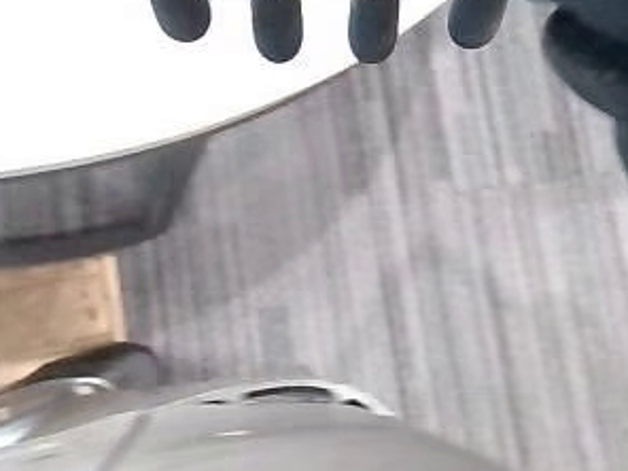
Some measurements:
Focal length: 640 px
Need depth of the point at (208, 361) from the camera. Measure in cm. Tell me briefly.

59.8 centimetres, roughly.

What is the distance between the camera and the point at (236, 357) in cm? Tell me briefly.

Depth: 60.1 centimetres.

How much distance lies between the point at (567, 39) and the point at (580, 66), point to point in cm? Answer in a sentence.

The distance is about 0.3 centimetres.

